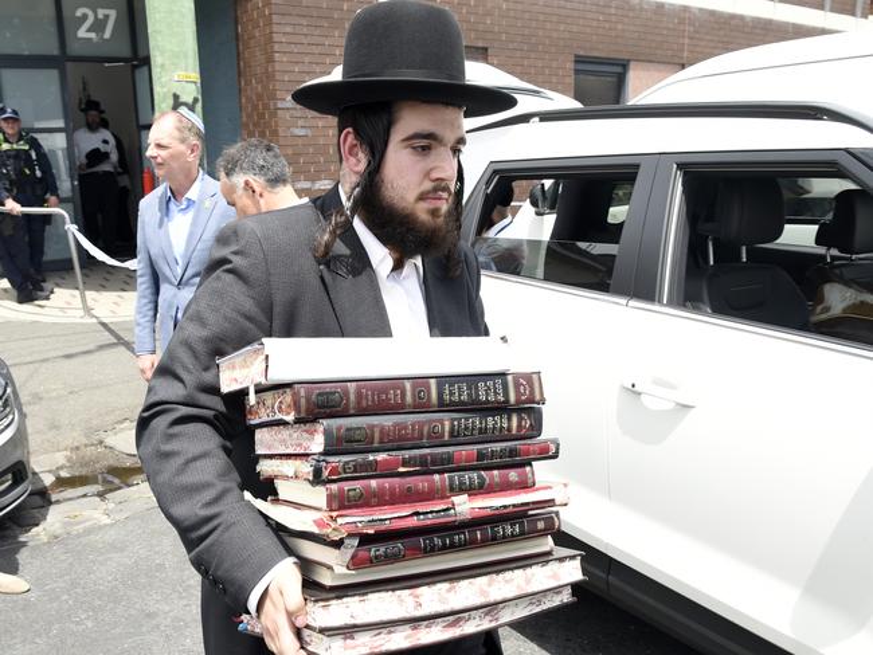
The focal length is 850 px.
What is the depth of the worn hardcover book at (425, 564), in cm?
125.9
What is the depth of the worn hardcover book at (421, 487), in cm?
123.0
